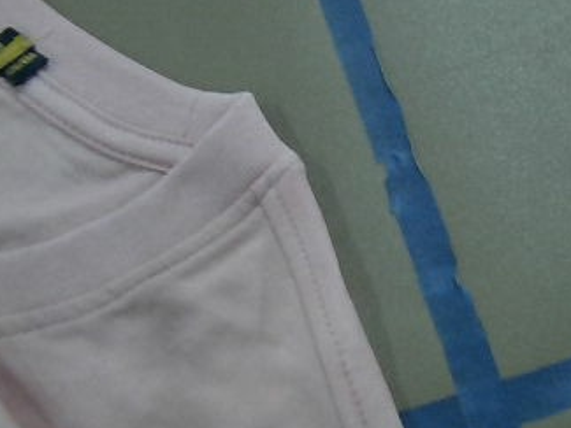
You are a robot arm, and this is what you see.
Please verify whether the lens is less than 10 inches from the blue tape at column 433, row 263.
yes
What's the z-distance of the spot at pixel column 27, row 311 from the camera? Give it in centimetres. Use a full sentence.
The range from the camera to the spot at pixel column 27, row 311 is 19 centimetres.
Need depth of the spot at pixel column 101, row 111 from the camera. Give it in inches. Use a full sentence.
From the viewpoint of this photo, the spot at pixel column 101, row 111 is 8 inches away.
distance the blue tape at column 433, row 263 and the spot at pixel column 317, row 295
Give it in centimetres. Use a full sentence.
Between the blue tape at column 433, row 263 and the spot at pixel column 317, row 295, the distance is 3 centimetres.
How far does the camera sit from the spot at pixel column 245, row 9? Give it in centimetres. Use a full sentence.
Relative to the camera, the spot at pixel column 245, row 9 sits at a depth of 22 centimetres.
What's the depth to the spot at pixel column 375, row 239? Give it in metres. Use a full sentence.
From the viewpoint of this photo, the spot at pixel column 375, row 239 is 0.18 metres away.
